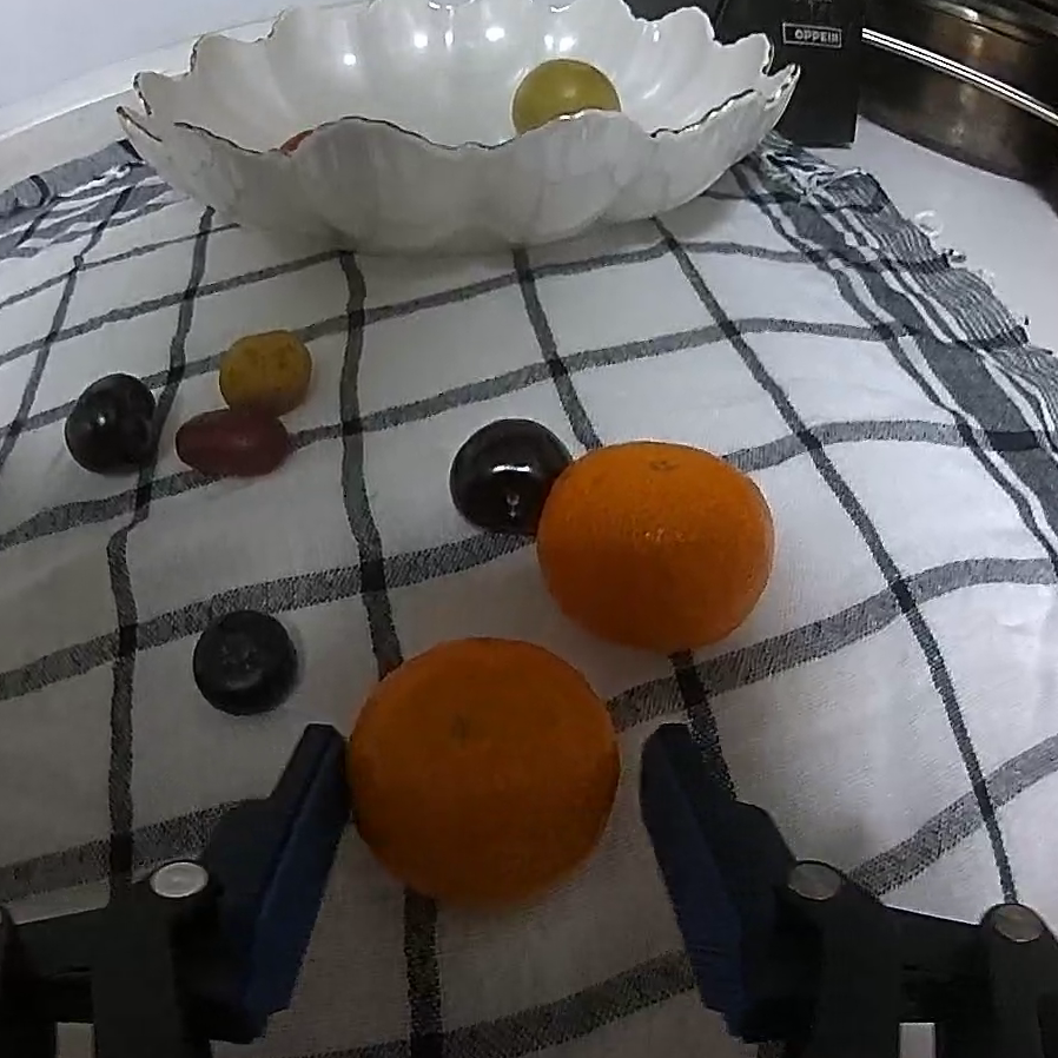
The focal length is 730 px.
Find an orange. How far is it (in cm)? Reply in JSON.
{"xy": [481, 753], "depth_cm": 10.2}
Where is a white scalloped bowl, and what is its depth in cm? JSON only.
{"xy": [402, 83], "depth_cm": 34.5}
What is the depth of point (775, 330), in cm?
22.1
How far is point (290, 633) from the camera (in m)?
0.155
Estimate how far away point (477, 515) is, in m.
0.164
